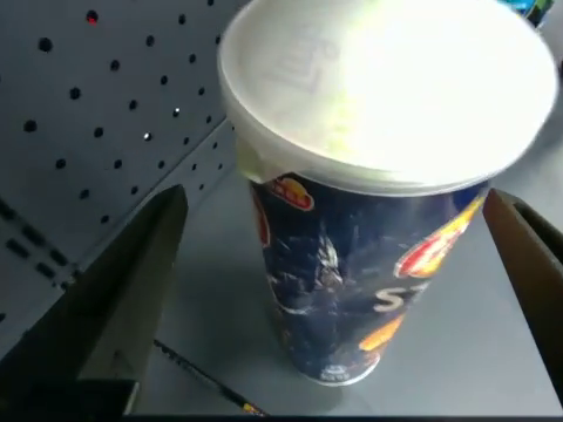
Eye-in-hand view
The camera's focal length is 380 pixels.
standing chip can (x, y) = column 346, row 270
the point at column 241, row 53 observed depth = 78 millimetres
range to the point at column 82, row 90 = 199 millimetres
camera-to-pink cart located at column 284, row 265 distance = Not in frame
